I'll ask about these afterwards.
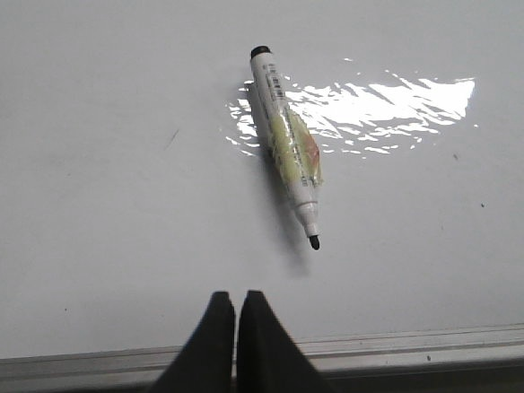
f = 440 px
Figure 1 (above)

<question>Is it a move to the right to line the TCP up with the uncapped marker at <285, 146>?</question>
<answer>yes</answer>
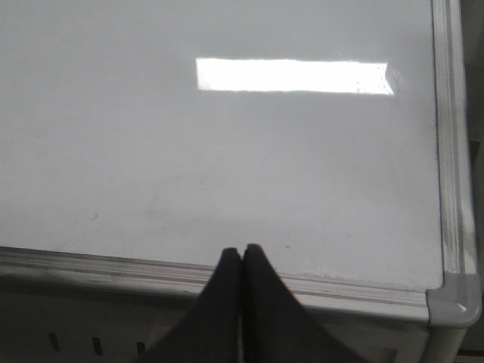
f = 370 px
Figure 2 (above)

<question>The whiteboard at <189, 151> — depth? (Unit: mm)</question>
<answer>262</answer>
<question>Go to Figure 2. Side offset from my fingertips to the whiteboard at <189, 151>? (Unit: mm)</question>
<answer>left: 38</answer>
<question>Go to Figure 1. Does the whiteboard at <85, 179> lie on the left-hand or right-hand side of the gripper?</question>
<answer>left</answer>
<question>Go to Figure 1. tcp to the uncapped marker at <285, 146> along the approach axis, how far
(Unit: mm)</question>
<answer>152</answer>
